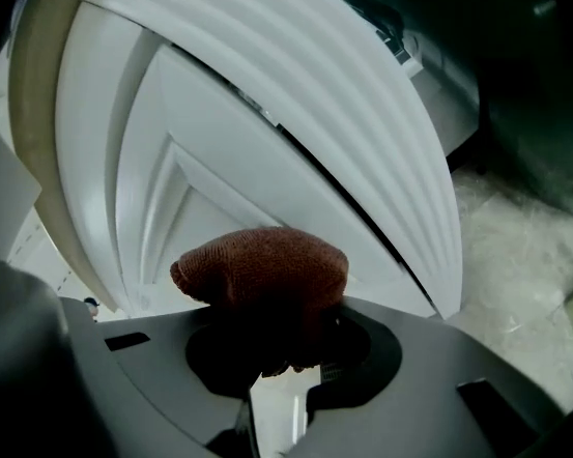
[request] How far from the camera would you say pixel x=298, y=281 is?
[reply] I'd say 84 millimeters.
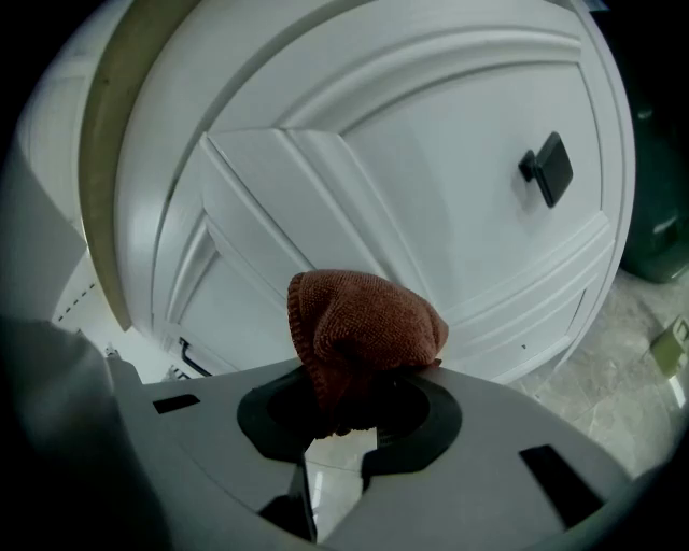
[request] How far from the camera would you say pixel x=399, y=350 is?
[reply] I'd say 77 millimeters.
